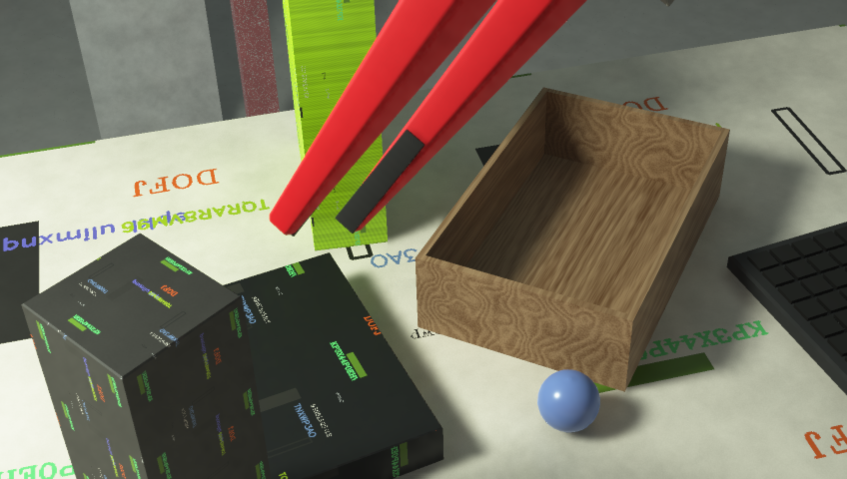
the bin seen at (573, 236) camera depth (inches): 36.6
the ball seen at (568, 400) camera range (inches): 29.6
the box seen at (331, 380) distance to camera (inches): 30.6
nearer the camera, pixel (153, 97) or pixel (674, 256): pixel (674, 256)
